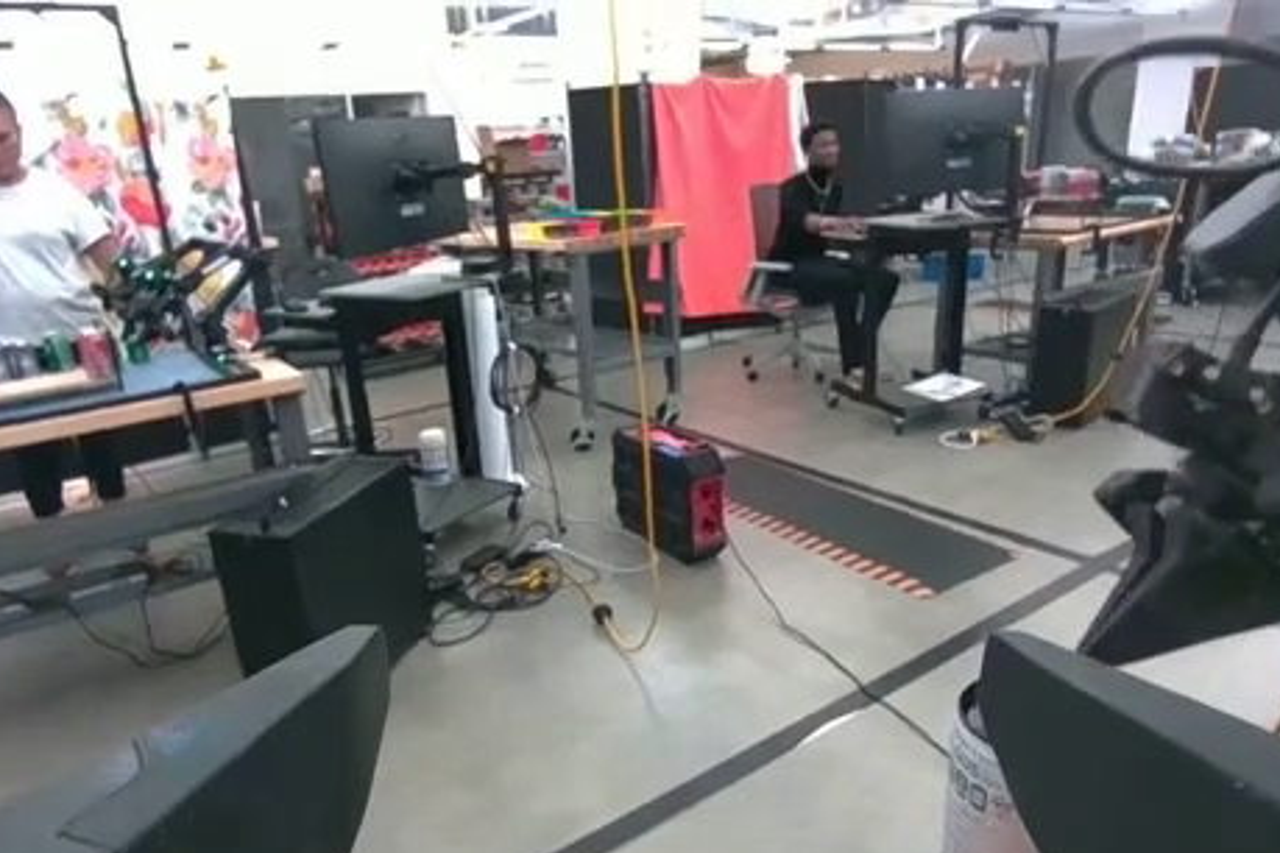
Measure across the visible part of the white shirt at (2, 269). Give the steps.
Physical size: about 41.7 cm
Opposite edges: (2, 188), (2, 338)
Size in pixels = 338 - 188 = 150 px
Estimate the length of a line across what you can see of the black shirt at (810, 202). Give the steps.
Physical size: about 44.2 cm
Opposite edges: (801, 259), (816, 171)
Size in pixels = sqrt((816 - 801)^2 + (259 - 171)^2) = 89 px
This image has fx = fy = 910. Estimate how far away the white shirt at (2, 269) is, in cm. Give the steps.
Depth = focal length * physical size / size in pixels = 910 * 41.7 / 150 = 253.0 cm
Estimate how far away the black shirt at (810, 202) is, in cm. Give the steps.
Depth = focal length * physical size / size in pixels = 910 * 44.2 / 89 = 451.9 cm
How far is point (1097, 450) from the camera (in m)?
3.872
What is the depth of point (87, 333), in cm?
256.1
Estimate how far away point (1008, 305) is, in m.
5.059
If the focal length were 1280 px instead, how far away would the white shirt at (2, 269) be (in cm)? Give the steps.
Depth = focal length * physical size / size in pixels = 1280 * 41.7 / 150 = 355.8 cm
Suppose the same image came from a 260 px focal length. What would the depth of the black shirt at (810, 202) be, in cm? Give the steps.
Depth = focal length * physical size / size in pixels = 260 * 44.2 / 89 = 129.1 cm
